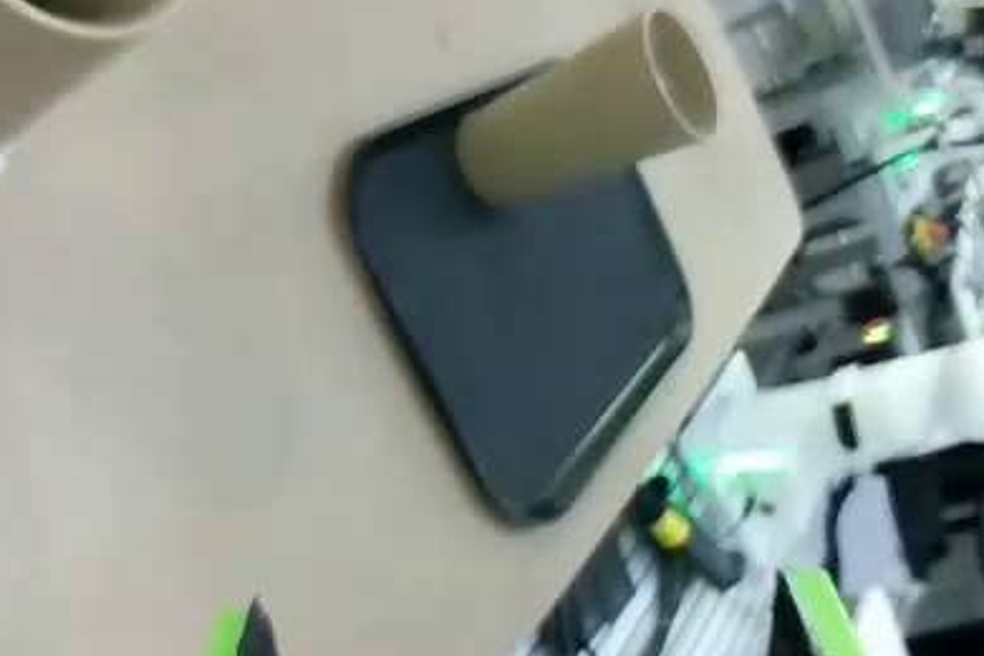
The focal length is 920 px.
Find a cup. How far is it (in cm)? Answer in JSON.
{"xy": [629, 99], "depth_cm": 46.7}
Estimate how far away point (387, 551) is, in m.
0.460
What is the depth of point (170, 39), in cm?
44.0
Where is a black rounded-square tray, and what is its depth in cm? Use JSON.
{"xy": [538, 314], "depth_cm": 59.0}
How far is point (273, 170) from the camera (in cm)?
46.9
